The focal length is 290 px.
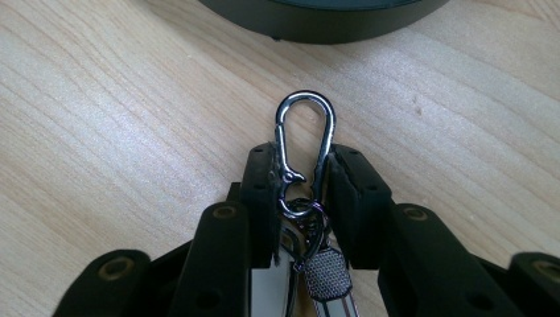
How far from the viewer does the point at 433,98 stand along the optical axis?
10.8cm

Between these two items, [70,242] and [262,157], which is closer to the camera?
[262,157]

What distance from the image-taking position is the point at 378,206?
7.0 centimetres

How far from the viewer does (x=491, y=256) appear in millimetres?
114

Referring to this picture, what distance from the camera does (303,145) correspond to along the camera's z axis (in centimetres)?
10.8

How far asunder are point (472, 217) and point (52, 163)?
164mm

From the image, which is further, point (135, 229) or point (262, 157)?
point (135, 229)

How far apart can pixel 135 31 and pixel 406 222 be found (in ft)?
0.36

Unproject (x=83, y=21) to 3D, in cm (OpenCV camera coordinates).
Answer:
(-7.2, -5.0, 10.5)

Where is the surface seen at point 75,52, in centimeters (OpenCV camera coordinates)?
(-7.6, -3.9, 10.6)

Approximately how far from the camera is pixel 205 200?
11.1 cm

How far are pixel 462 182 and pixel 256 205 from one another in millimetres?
86

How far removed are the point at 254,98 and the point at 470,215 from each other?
0.10m

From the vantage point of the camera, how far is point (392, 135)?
0.11 meters

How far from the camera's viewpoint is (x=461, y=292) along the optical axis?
49mm

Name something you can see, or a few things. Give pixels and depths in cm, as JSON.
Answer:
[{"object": "silver carabiner", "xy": [304, 132], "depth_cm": 10.9}, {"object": "grey tag", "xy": [325, 274], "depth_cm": 8.4}]

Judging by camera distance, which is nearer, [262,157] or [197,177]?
[262,157]

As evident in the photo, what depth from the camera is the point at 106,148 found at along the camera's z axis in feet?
0.36
